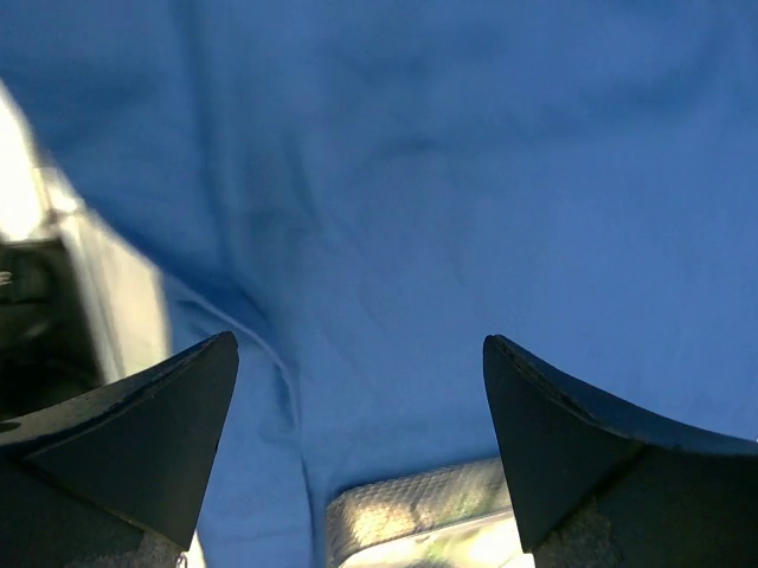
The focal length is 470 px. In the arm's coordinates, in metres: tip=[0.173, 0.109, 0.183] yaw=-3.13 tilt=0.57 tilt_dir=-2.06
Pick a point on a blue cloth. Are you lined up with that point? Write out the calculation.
Blue cloth: at (364, 186)
Spot straight below the gripper: (296, 216)
Offset right in the image ≈ 0.045 m
Offset up in the image ≈ 0.017 m
Image right, in the arm's axes = (cos(yaw), sin(yaw)) = (cos(-3.13), sin(-3.13)) = (-1.000, -0.012)
Image up, in the arm's axes = (-sin(yaw), cos(yaw)) = (0.012, -1.000)
Move = offset right × image right + offset up × image up = 0.045 × (-1.000, -0.012) + 0.017 × (0.012, -1.000) = (-0.045, -0.018) m
Goal = tip + move = (0.173, 0.109) + (-0.045, -0.018) = (0.128, 0.091) m
Length of the move = √((-0.045)² + (-0.018)²) = 0.048 m
Lined up (within 0.02 m)? 0.048 ≥ 0.02, so no
